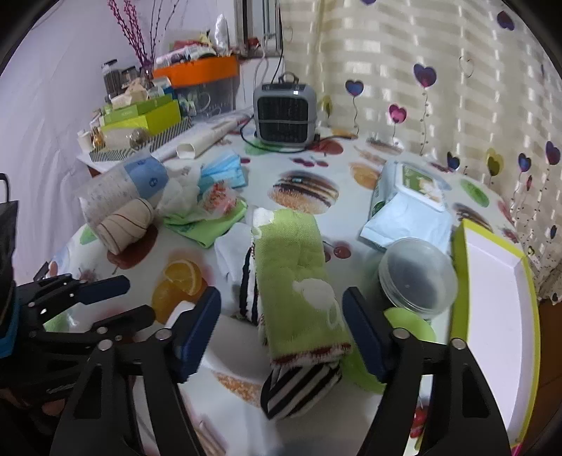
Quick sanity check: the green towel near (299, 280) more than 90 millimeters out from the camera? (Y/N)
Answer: Y
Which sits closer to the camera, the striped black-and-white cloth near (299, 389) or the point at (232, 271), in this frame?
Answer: the striped black-and-white cloth near (299, 389)
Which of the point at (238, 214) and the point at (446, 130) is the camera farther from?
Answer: the point at (446, 130)
